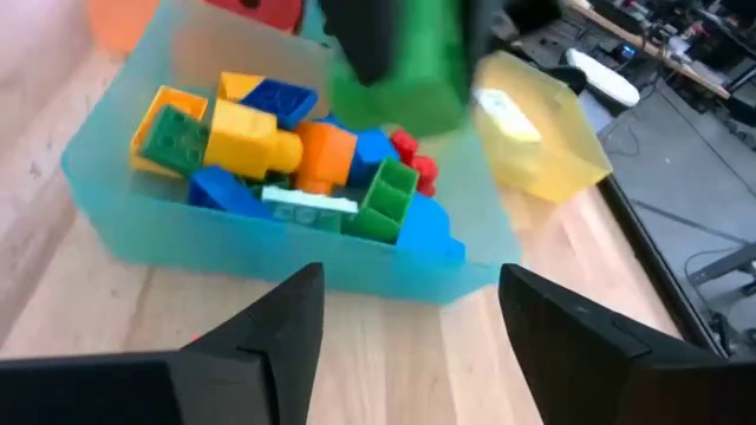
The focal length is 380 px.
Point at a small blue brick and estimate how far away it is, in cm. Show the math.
Pixel: (287, 100)
Endpoints: (258, 85), (305, 114)
Size in pixels = sqrt((305 - 258)^2 + (114 - 85)^2) = 55 px
Real size: about 3.9 cm
Depth = focal length * real size / size in pixels = 380 * 3.9 / 55 = 26.9 cm
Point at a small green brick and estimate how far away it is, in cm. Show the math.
Pixel: (174, 145)
Endpoints: (166, 167), (189, 117)
Size in pixels = sqrt((189 - 166)^2 + (167 - 117)^2) = 55 px
Real size: about 3.3 cm
Depth = focal length * real size / size in pixels = 380 * 3.3 / 55 = 22.8 cm
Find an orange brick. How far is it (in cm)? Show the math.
Pixel: (328, 143)
Endpoints: (326, 123), (326, 194)
Size in pixels = 194 - 123 = 71 px
Real size: about 4.8 cm
Depth = focal length * real size / size in pixels = 380 * 4.8 / 71 = 25.7 cm
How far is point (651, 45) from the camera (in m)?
2.13
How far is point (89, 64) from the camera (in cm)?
28.2
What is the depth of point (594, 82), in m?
1.82
